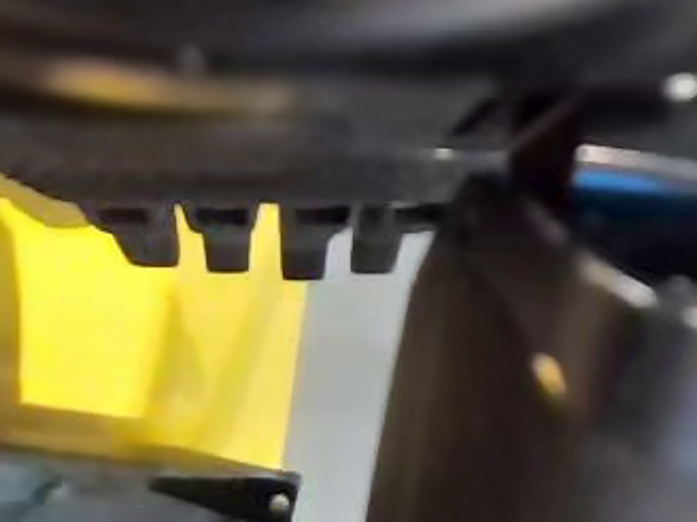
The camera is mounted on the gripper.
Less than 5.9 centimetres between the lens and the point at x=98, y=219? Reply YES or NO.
NO
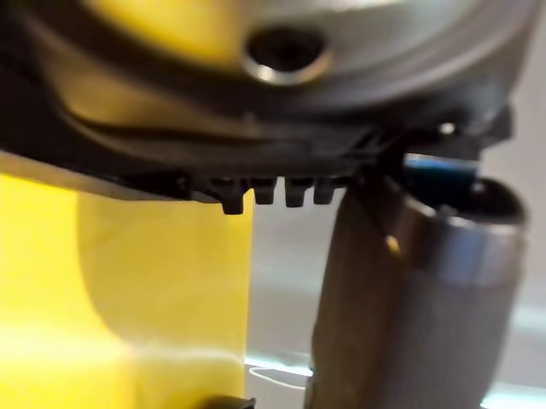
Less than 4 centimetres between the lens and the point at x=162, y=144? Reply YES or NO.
NO
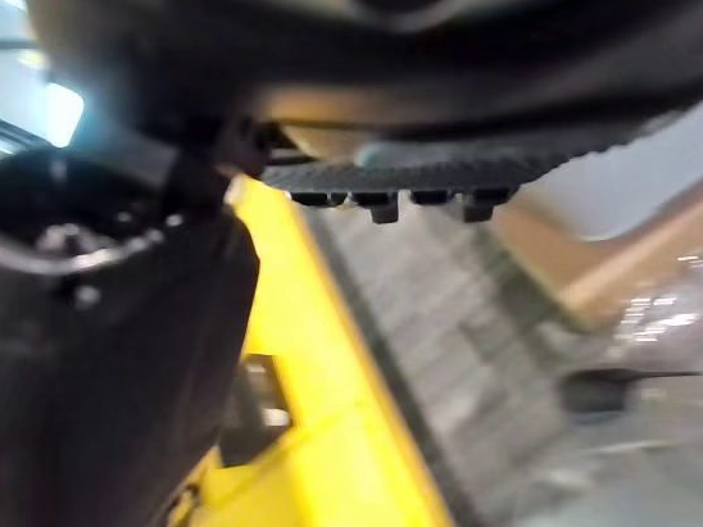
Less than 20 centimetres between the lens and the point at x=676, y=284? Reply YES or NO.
NO
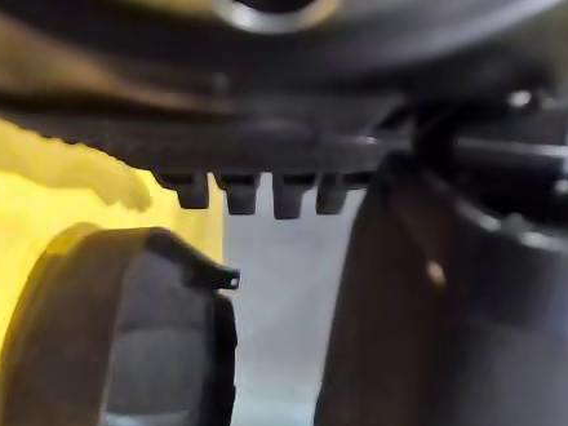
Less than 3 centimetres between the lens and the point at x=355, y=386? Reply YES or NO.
NO
